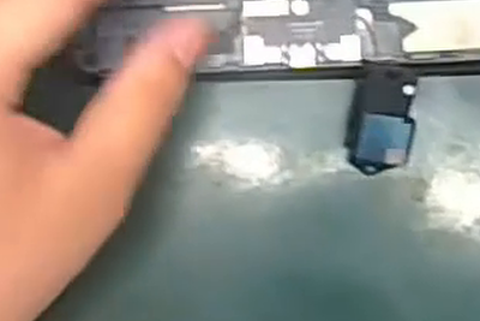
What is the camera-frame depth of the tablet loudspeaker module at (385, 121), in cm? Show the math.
Edges: (385, 66), (374, 175)
True size across the line of sight ≈ 3.6 cm
Apparent size = sqrt((385 - 374)^2 + (175 - 66)^2) = 110 px
Focal length ≈ 930 px
Depth = focal length * true size / apparent size = 930 * 3.6 / 110 = 30.4 cm
